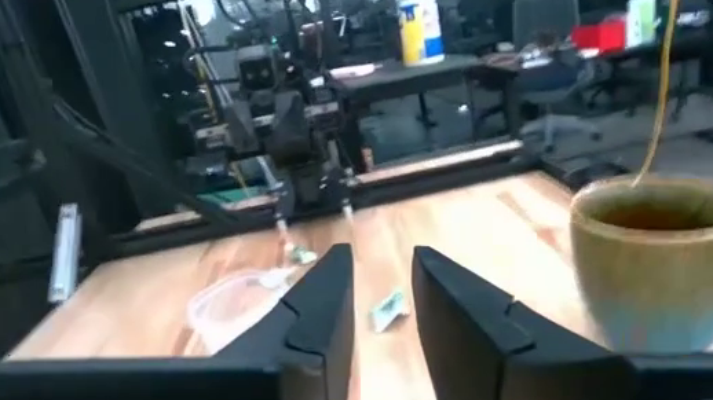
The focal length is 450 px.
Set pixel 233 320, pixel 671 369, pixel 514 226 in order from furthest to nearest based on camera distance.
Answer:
pixel 514 226 → pixel 233 320 → pixel 671 369

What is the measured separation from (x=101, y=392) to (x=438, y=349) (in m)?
0.065

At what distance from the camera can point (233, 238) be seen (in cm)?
75.0

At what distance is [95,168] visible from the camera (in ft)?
2.272

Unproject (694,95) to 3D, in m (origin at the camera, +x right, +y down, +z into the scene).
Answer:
(2.460, -0.764, 3.260)

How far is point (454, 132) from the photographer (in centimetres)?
359.5

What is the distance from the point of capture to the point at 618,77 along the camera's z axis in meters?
2.463

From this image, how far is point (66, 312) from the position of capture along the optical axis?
59.2 cm

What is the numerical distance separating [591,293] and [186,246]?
625 millimetres

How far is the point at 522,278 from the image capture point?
487 millimetres

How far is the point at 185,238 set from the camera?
2.460 feet

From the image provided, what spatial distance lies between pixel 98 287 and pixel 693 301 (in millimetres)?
699

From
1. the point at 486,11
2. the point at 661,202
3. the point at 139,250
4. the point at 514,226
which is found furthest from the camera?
the point at 486,11

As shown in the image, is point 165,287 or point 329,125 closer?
point 329,125

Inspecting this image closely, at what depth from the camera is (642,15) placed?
7.860 ft

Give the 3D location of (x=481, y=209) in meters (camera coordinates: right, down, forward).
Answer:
(0.190, 0.014, 0.688)

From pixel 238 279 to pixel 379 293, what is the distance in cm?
20.2

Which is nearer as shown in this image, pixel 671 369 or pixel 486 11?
pixel 671 369

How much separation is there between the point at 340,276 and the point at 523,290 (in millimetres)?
424

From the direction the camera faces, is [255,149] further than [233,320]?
Yes

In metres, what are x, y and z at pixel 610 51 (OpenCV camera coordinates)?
(1.375, -0.807, 2.412)

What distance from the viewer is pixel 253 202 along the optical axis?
777 mm

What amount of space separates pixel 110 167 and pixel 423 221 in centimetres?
51.4
